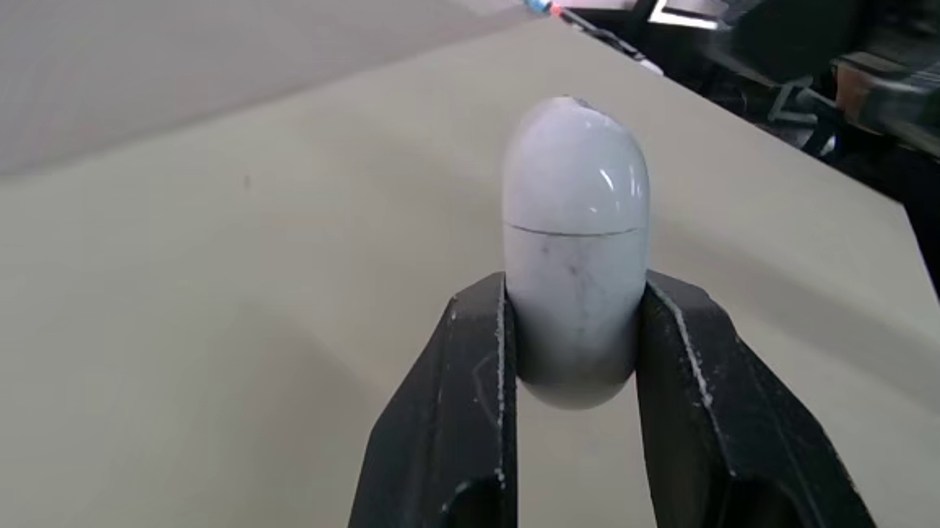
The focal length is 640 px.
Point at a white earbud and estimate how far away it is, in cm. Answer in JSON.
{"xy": [576, 192], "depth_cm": 7.8}
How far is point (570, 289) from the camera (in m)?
0.080
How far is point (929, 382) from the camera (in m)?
0.346
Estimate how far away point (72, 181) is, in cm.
21.0
